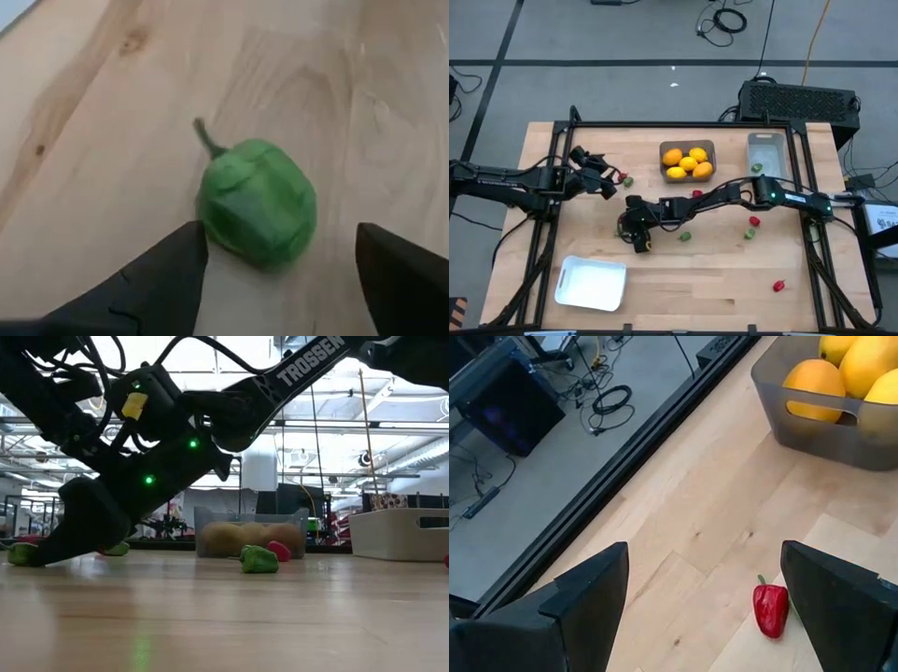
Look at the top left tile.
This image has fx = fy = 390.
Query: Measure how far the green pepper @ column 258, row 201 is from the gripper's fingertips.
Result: 1.4 cm
